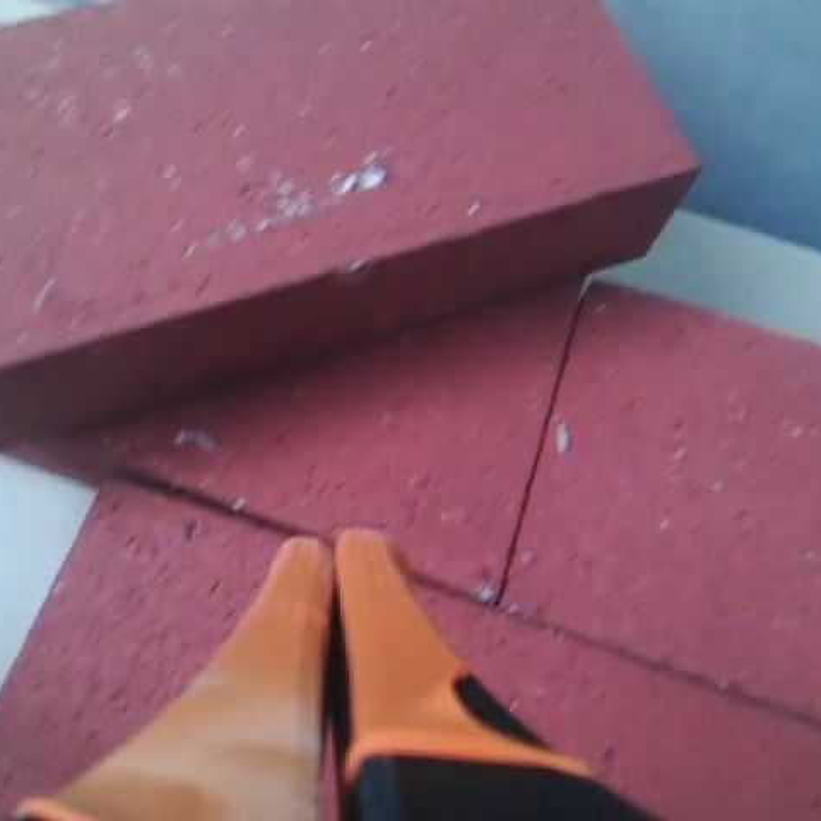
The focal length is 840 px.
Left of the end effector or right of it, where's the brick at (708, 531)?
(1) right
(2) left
1
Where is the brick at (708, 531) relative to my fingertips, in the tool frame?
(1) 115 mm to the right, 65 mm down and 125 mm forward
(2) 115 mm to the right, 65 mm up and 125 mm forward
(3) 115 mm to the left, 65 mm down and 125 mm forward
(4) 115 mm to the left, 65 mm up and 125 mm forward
1
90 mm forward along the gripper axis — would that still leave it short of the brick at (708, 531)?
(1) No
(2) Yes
2
